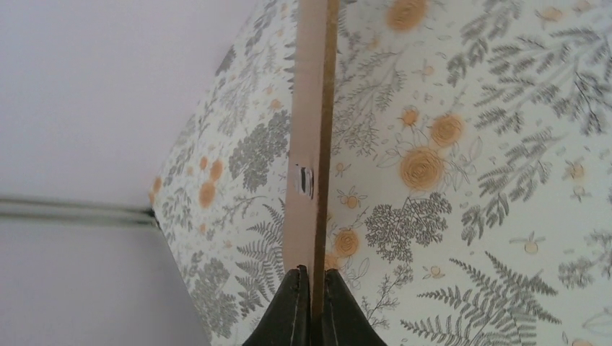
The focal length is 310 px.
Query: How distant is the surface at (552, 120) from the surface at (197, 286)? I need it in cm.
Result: 46.0
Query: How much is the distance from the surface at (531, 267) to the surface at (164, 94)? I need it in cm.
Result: 52.6
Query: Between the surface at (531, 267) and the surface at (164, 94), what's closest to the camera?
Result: surface at (531, 267)
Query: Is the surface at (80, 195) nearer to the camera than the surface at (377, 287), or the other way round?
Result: surface at (377, 287)
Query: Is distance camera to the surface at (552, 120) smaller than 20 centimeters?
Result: No.
